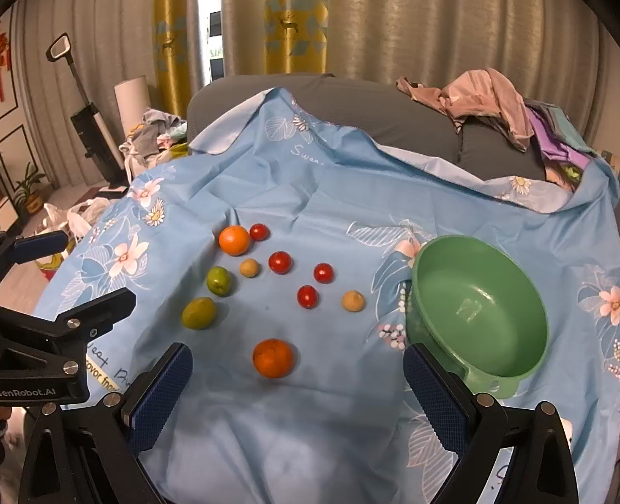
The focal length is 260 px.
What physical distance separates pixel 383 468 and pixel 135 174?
89.0 cm

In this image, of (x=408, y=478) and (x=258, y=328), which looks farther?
(x=258, y=328)

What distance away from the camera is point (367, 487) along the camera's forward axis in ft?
0.52

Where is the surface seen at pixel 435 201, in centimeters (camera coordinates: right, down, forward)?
(26.7, -11.1, 50.5)

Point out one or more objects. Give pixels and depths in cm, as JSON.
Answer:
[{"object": "empty green bowl", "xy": [479, 307], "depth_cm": 31.5}]

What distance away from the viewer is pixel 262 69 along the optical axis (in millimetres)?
909

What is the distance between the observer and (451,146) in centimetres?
54.7

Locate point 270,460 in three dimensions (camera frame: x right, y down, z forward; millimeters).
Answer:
(-35, 192, 182)

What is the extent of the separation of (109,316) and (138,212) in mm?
410

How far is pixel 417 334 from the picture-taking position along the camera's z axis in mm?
244

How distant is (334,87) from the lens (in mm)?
576

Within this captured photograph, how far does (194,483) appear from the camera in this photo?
0.506 ft

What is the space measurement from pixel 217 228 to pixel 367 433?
33.5 cm

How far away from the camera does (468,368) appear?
0.602 feet

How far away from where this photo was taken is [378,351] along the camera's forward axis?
0.26 m

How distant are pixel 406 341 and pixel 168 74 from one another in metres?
1.35

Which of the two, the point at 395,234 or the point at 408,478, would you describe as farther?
the point at 395,234
